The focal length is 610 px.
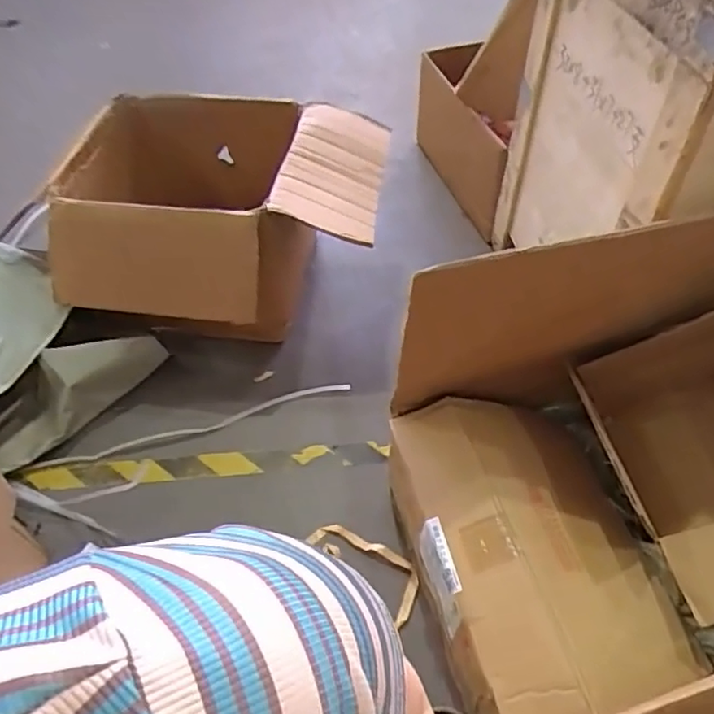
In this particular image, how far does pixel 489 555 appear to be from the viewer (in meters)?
0.752

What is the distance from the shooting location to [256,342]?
4.312 ft

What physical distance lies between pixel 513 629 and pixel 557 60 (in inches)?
36.75

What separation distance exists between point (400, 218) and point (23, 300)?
2.746 ft

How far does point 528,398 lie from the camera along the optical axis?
3.319 ft

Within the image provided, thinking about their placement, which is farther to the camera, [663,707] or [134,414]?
[134,414]

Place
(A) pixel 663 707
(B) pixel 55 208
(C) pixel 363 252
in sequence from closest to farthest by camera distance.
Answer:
1. (A) pixel 663 707
2. (B) pixel 55 208
3. (C) pixel 363 252

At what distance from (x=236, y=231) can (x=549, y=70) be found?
25.34 inches

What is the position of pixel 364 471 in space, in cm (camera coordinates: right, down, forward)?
(1.4, 20.7, 110.7)

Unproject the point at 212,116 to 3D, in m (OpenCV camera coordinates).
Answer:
(-0.329, -0.547, 1.392)

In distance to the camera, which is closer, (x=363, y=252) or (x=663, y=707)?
(x=663, y=707)

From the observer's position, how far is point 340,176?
120.9cm

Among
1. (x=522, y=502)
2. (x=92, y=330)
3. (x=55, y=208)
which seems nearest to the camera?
(x=522, y=502)

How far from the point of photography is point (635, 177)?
887mm

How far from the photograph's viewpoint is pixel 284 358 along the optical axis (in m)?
1.303

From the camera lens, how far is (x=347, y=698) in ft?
0.621

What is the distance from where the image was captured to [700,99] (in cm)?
72.6

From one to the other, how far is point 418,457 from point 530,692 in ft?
1.071

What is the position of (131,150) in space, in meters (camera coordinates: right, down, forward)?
(-0.539, -0.493, 1.462)

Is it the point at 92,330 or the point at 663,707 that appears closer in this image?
the point at 663,707

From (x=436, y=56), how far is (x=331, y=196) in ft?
2.772

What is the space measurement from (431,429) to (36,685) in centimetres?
77.1

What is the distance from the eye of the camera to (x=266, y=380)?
1.252m
